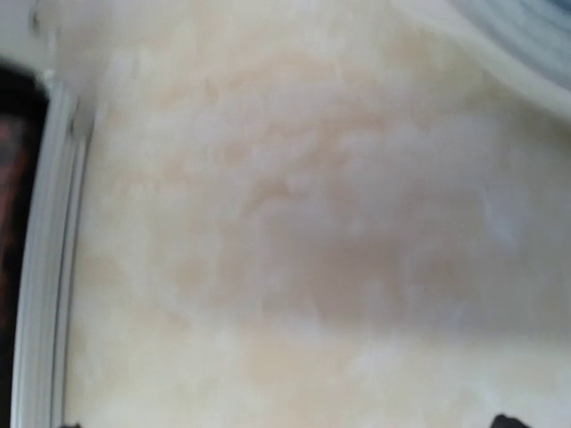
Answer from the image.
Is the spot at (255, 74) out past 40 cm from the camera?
No.
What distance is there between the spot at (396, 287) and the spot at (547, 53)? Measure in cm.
11.8 cm.
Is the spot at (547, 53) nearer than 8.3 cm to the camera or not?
No.
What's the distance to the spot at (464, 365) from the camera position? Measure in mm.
164 mm.
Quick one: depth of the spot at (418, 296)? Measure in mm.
171 mm.
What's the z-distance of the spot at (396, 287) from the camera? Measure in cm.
17.3 cm.
